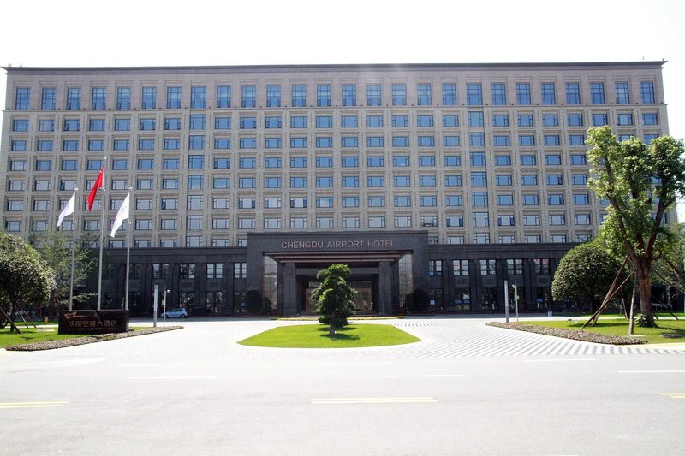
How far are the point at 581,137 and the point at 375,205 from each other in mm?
29839

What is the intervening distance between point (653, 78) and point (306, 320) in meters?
58.8

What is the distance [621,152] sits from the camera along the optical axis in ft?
104

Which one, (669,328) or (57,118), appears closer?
(669,328)

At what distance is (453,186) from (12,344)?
54076mm

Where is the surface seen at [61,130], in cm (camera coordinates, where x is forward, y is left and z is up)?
(6775, 3774, 1310)

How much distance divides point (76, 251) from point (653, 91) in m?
76.0

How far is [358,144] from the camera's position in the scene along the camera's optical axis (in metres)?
68.0

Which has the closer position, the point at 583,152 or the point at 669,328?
the point at 669,328

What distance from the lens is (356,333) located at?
28.2 metres

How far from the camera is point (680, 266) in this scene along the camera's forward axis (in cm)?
5225

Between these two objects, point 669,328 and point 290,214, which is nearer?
point 669,328

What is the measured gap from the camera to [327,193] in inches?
2625

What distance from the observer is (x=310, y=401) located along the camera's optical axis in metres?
9.75

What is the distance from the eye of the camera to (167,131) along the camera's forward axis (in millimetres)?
67750

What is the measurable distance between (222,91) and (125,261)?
85.0ft

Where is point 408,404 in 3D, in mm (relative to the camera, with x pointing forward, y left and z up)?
(9391, -1234, -3280)

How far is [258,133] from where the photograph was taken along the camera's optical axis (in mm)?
67688

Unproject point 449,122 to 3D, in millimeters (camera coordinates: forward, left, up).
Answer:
(68562, -14590, 14300)

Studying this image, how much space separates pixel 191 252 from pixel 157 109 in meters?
20.6

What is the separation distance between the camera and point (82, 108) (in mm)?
68250
